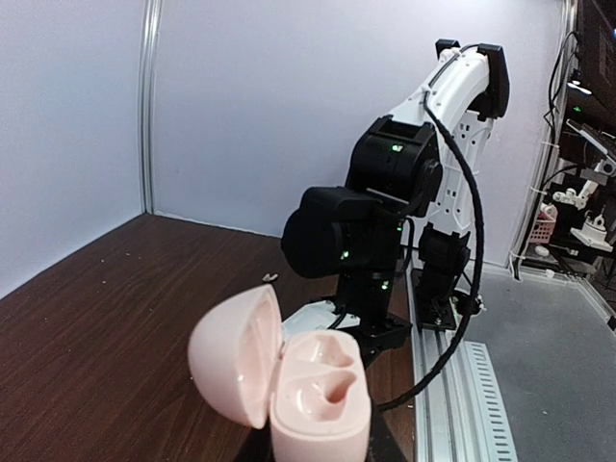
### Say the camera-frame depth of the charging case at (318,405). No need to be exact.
about 7 centimeters

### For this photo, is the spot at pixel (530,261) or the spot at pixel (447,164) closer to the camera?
the spot at pixel (447,164)

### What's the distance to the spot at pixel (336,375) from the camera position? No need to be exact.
about 7 centimeters

